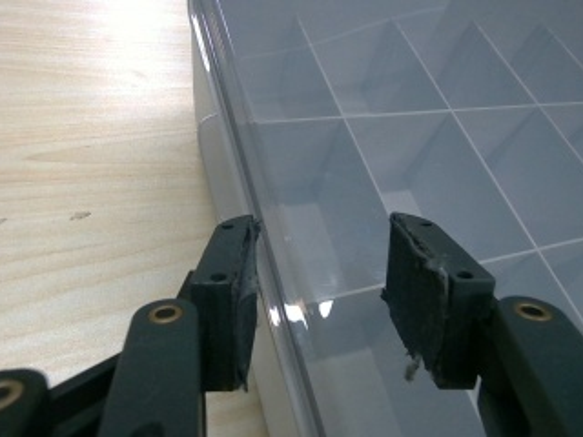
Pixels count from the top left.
closer one? pixel column 214, row 40 / pixel column 70, row 86 pixel column 214, row 40
distance from camera to pixel column 292, row 319? 8.3cm
Say whether the box seen at column 452, row 137 is located less than 40cm from the camera that shot this. Write 1 for yes and 0 for no. 1
Pixel column 439, row 132 is how far from the camera? 19.3cm
What's the distance to pixel column 574, row 184 from the camera position? 19.8cm
How far back from the lens is pixel column 139, row 266? 18.2cm
Depth of pixel column 28, row 195 from the viewer? 18.6cm
